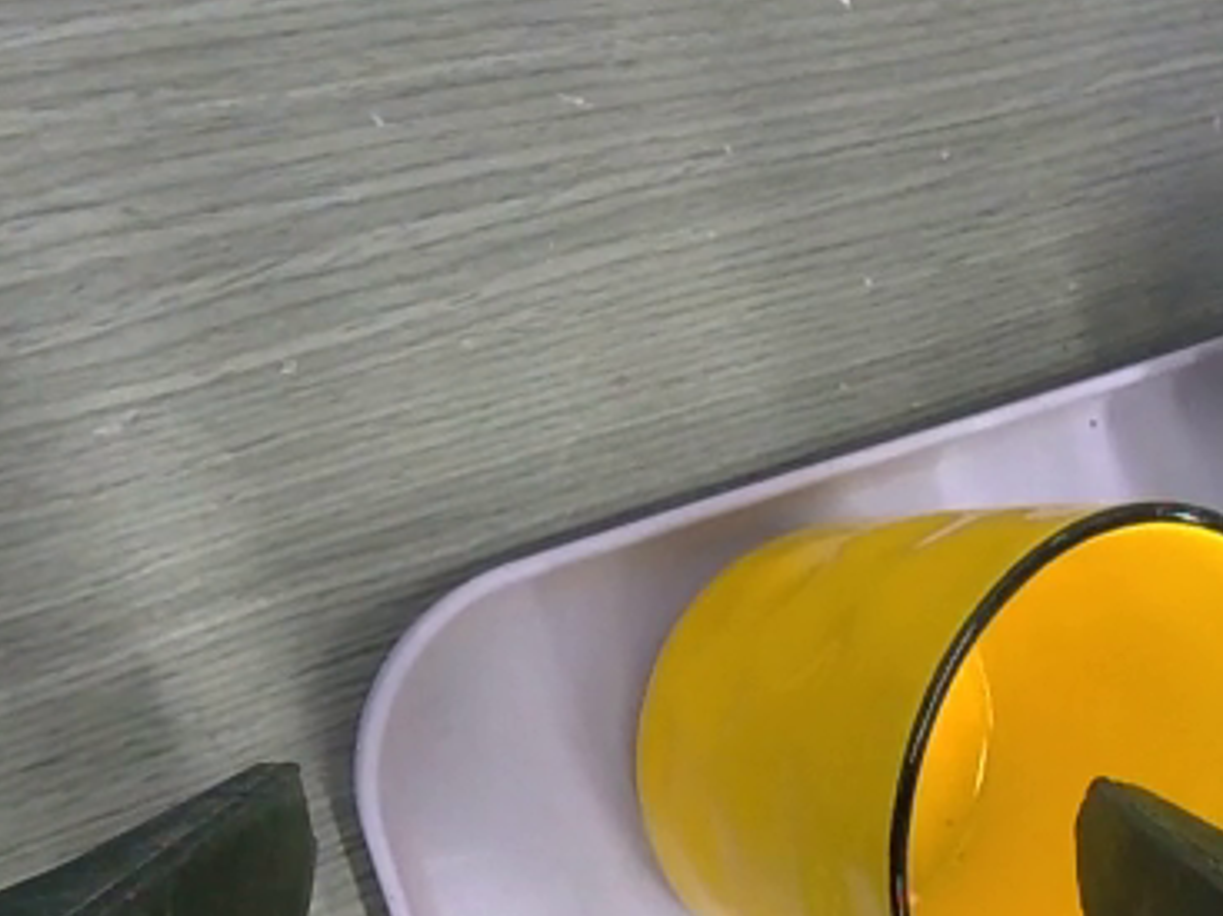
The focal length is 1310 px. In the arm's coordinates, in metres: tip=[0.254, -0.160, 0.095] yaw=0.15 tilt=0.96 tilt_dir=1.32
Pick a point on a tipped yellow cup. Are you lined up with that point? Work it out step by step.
Tipped yellow cup: pixel (811, 744)
Spot straight below the gripper: (471, 737)
Gap right in the image: about 0.026 m
Gap up in the image: about 0.004 m
Image right, in the arm's axes = (cos(yaw), sin(yaw)) = (cos(0.15), sin(0.15)) = (0.989, 0.149)
Image up, in the arm's axes = (-sin(yaw), cos(yaw)) = (-0.149, 0.989)
Move = gap right * image right + gap up * image up = 0.026 * (0.989, 0.149) + 0.004 * (-0.149, 0.989) = (0.025, 0.008) m
Target = tip + move = (0.254, -0.160) + (0.025, 0.008) = (0.279, -0.152) m
Length of the move = sqrt(0.025^2 + 0.008^2) = 0.026 m
Lined up (within 0.02 m)? 0.026 >= 0.02, so no
